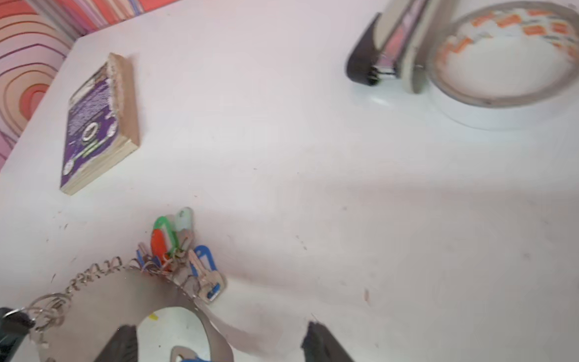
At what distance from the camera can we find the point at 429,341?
0.751 ft

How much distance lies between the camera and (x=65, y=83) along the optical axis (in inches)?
23.47

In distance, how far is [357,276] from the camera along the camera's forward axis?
0.26m

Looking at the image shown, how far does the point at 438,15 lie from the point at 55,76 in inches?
30.49

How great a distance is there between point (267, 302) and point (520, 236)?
0.17m

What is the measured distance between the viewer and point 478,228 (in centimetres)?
24.7

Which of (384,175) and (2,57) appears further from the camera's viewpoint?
(2,57)

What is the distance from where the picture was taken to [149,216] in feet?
1.15

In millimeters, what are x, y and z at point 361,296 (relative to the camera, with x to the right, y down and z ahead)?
(45, 73, 251)

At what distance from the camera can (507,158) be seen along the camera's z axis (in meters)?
0.26

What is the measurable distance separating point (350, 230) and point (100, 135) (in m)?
0.35

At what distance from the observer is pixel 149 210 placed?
1.167ft

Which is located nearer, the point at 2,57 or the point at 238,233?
the point at 238,233

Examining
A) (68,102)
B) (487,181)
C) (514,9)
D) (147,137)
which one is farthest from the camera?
(68,102)

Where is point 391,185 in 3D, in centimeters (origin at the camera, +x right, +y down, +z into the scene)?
(7.3, 0.2, 27.8)

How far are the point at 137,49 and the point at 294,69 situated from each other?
337 mm

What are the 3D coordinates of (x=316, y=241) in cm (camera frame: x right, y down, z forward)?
(1.7, 4.3, 27.8)

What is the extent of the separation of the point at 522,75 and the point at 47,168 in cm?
60.1

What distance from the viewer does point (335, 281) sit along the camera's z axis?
0.853 ft

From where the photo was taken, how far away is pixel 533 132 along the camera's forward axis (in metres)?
0.26

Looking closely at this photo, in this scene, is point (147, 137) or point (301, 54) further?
point (147, 137)

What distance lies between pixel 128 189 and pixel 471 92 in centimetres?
35.8

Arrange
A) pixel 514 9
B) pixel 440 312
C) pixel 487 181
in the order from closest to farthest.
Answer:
pixel 440 312 → pixel 487 181 → pixel 514 9
